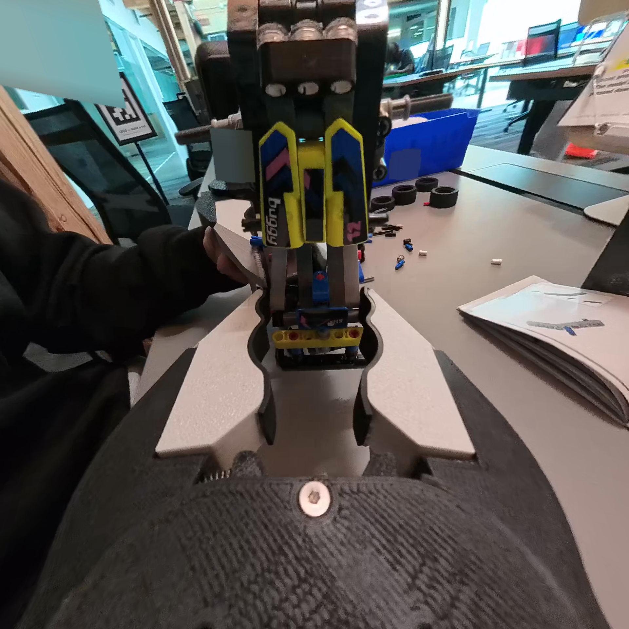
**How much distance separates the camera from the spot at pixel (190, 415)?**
The spot at pixel (190, 415) is at a depth of 7cm.

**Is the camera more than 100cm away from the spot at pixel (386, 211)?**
no

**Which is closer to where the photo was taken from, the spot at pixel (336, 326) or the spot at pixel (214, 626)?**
Between the spot at pixel (336, 326) and the spot at pixel (214, 626), the one closer to the camera is the spot at pixel (214, 626).

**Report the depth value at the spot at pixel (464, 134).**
Judging by eye, the spot at pixel (464, 134) is 54cm from the camera.

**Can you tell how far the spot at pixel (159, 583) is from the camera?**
The image puts the spot at pixel (159, 583) at a depth of 4cm.

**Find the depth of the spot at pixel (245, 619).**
Relative to the camera, the spot at pixel (245, 619) sits at a depth of 4cm.

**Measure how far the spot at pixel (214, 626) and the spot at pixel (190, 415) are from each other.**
In the real scene, the spot at pixel (214, 626) and the spot at pixel (190, 415) are separated by 4cm, point to point.

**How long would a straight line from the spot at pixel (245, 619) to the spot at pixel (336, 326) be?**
The direct distance between the spot at pixel (245, 619) and the spot at pixel (336, 326) works out to 10cm.

